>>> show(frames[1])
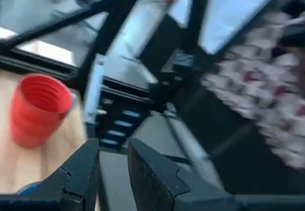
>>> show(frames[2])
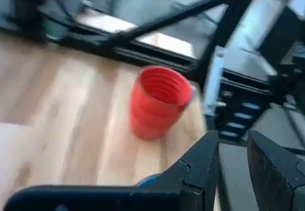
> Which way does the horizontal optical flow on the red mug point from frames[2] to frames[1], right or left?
left
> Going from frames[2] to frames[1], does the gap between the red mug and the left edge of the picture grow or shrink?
shrink
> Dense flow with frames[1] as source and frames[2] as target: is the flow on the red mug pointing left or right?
right
